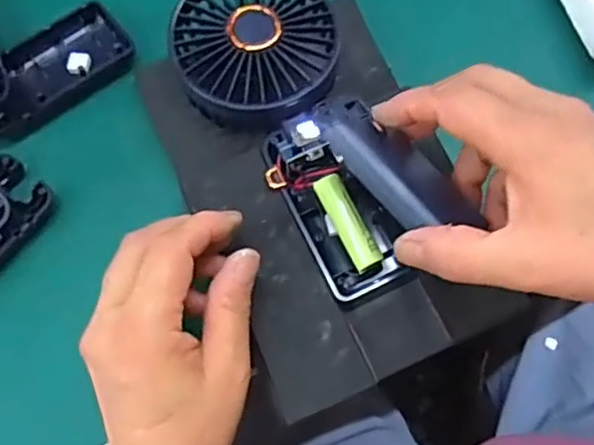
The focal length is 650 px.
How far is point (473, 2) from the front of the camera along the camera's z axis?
1.326ft

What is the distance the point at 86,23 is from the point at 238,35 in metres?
0.112

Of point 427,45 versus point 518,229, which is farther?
point 427,45

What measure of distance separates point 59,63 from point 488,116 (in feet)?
0.825

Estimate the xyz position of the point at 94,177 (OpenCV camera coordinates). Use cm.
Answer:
(-11.2, -2.5, 36.7)

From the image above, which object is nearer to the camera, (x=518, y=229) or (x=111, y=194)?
(x=518, y=229)

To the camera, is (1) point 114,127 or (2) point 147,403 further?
(1) point 114,127

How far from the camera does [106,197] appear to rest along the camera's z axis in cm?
36.7

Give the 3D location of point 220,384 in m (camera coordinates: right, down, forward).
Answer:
(-0.032, 0.068, 0.273)

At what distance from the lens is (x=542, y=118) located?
238 millimetres

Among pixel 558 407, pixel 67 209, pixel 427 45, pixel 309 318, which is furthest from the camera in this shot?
pixel 558 407

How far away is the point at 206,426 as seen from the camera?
26.8 centimetres

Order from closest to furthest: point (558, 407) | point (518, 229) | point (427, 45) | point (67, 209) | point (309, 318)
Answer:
point (518, 229) < point (309, 318) < point (67, 209) < point (427, 45) < point (558, 407)

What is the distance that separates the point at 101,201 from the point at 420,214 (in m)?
0.183

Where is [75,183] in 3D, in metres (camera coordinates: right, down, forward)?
(-0.122, -0.021, 0.364)

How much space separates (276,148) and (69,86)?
0.127m

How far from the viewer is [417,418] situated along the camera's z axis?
1.021m

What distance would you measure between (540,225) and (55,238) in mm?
251

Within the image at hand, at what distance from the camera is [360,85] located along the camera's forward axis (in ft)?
1.240

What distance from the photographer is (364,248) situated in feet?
1.040

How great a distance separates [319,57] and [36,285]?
7.78 inches

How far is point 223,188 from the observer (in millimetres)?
333

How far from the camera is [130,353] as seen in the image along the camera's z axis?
255 mm
